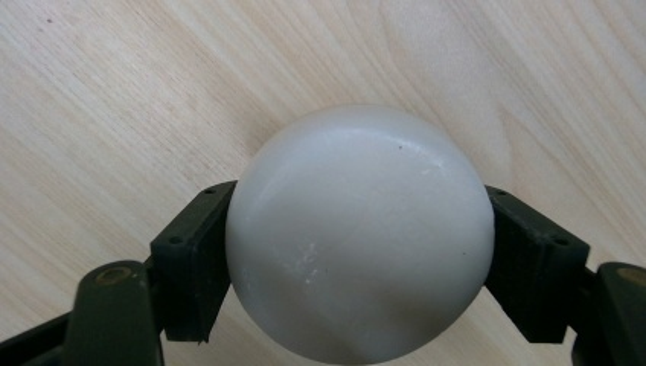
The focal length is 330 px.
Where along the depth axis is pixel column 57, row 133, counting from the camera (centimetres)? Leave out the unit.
13.0

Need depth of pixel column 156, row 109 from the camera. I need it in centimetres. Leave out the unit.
12.9

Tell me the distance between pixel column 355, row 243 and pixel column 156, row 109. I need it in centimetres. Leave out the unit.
10.1

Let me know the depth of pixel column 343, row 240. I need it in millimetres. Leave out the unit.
73

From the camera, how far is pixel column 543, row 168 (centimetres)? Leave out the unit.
14.0

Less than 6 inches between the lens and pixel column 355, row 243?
yep

